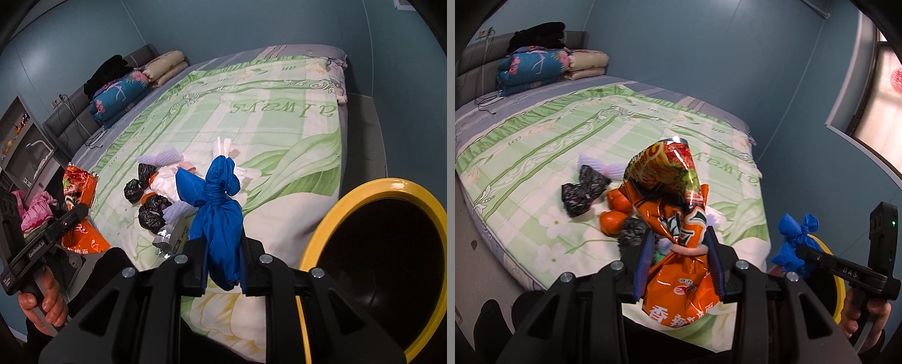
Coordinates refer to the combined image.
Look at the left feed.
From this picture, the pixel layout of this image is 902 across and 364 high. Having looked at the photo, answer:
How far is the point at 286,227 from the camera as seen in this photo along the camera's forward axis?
245 millimetres

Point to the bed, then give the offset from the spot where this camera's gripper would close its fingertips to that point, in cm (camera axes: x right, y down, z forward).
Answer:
[279,112], offset (15.6, -23.0, 30.6)

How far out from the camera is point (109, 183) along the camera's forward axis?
57.9 cm

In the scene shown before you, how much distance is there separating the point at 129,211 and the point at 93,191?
25.6 cm

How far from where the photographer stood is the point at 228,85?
705 millimetres

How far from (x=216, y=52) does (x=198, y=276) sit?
83.62 inches

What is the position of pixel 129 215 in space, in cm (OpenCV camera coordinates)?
(-25.4, 9.0, 40.4)

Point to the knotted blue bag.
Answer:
(221, 210)

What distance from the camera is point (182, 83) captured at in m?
1.073

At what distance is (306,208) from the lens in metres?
0.254

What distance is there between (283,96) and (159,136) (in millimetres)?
491

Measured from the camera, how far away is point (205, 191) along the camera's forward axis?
121 millimetres

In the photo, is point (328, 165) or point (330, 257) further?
point (328, 165)

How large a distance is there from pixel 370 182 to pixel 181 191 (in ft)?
0.741

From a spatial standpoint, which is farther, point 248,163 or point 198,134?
point 198,134

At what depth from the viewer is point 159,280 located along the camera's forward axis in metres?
0.062

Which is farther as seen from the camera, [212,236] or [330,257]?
[330,257]

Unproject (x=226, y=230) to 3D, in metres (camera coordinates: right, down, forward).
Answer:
(0.002, 0.030, 0.105)

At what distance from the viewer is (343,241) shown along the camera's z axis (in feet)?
0.612

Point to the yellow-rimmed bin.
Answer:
[371,191]
